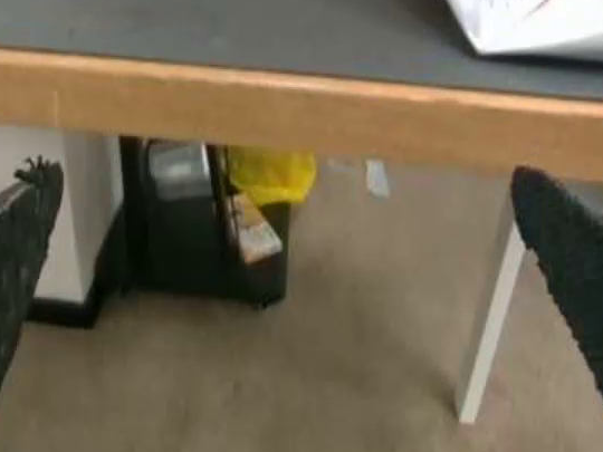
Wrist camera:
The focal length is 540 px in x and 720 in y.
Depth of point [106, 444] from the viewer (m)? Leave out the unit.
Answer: 1.00
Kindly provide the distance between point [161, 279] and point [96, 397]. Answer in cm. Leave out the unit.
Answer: 24
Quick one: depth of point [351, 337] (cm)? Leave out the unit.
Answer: 123
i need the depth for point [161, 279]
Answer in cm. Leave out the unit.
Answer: 122
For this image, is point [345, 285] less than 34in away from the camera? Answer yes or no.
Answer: no
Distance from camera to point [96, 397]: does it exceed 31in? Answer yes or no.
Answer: yes
